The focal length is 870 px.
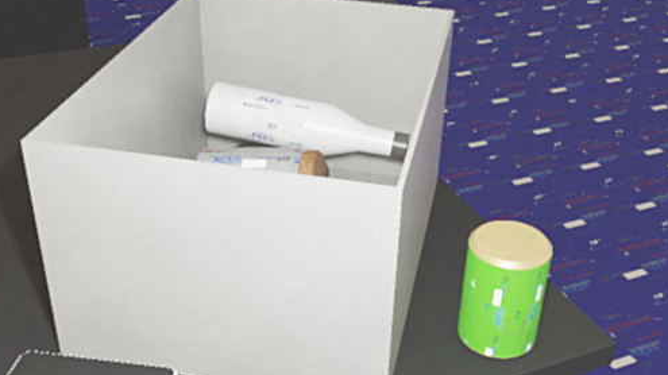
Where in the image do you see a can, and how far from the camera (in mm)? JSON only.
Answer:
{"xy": [504, 289], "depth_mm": 762}

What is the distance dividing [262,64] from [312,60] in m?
0.06

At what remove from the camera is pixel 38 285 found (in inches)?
34.87

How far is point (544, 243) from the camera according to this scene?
776 millimetres

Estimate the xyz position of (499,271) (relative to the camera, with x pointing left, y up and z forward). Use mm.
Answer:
(-144, -73, 754)

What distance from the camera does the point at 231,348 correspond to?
75.0cm

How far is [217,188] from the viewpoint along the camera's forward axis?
0.67m

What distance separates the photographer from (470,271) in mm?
783

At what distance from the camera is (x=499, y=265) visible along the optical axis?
0.75 meters

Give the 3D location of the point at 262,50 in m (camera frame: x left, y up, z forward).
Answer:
(0.085, 0.162, 1.041)

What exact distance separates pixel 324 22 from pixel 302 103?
0.319 ft

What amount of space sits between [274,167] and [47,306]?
0.26m

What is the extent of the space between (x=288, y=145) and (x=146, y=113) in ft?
0.56

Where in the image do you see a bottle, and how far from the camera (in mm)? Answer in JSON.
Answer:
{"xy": [296, 123], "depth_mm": 985}

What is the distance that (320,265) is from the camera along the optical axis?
0.69 meters

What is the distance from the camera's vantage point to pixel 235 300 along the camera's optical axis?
72.1 centimetres
